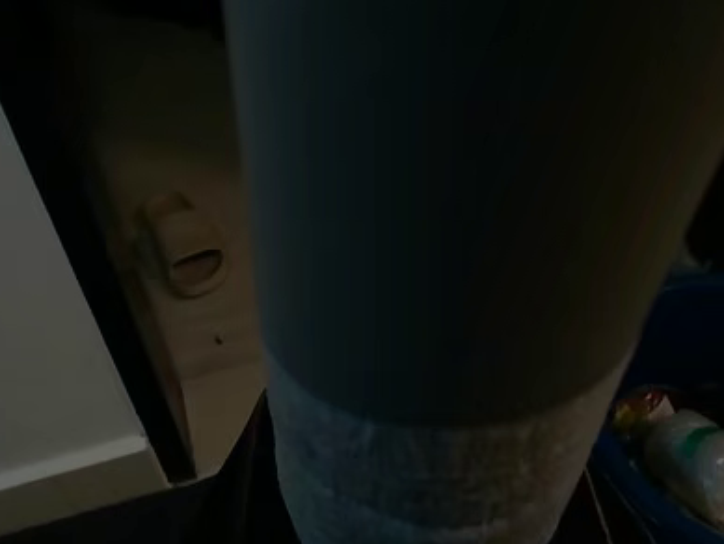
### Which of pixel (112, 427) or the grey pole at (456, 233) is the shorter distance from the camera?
grey pole at (456, 233)

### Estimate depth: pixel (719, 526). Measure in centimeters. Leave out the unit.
56.3

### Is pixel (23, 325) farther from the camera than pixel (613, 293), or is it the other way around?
pixel (23, 325)

